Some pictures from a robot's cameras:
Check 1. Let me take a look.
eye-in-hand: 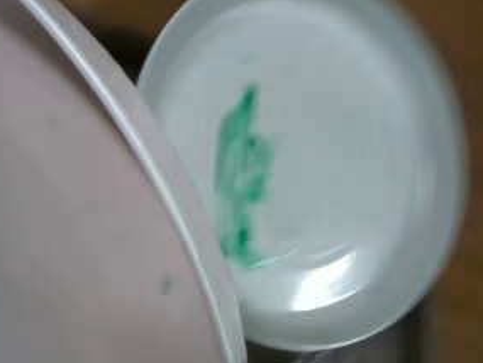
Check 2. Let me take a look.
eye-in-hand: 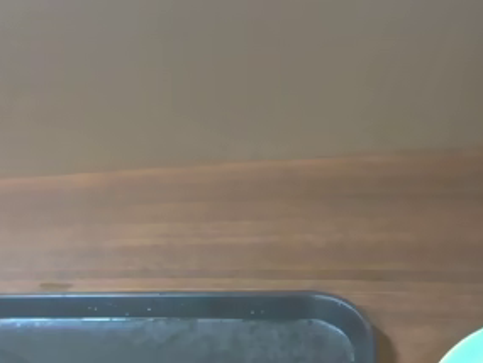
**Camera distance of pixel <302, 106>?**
23.1 inches

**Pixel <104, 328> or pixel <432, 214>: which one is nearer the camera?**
pixel <104, 328>

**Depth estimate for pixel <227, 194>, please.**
22.4 inches

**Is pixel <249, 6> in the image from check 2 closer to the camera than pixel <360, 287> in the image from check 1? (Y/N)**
N

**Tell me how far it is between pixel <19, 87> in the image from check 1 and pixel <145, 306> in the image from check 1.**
1.9 inches

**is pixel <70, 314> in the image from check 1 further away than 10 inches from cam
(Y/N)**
N

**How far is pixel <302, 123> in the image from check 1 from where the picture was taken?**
10.7 inches

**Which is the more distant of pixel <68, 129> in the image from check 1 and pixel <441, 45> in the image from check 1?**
pixel <441, 45> in the image from check 1

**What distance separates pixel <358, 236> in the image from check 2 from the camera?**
18.0 inches

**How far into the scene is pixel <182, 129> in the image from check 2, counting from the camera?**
24.9 inches

